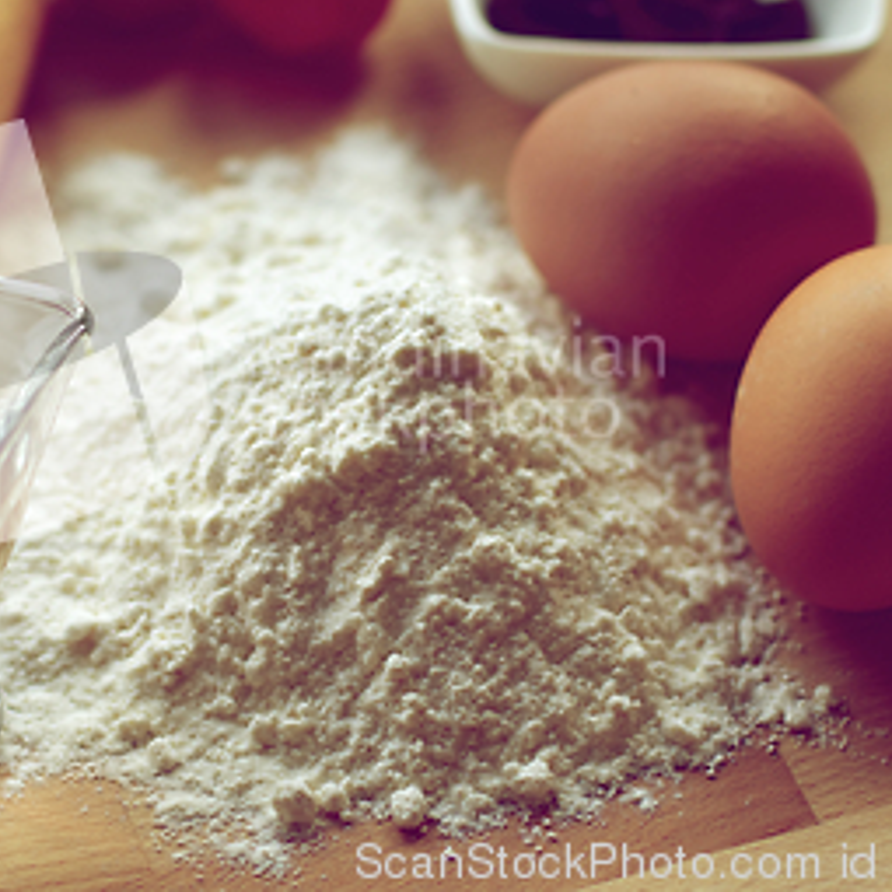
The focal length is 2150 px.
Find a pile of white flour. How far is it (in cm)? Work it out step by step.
Location: (372, 529)
Edges: (71, 397), (820, 718)
Size in pixels = sqrt((820 - 71)^2 + (718 - 397)^2) = 815 px
Actual size ≈ 12.5 cm
Depth = focal length * actual size / size in pixels = 2150 * 12.5 / 815 = 33.0 cm
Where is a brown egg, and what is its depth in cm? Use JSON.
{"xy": [890, 425], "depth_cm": 31.7}
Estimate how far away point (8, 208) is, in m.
0.409
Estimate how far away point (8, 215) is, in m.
0.407
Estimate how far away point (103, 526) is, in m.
0.349
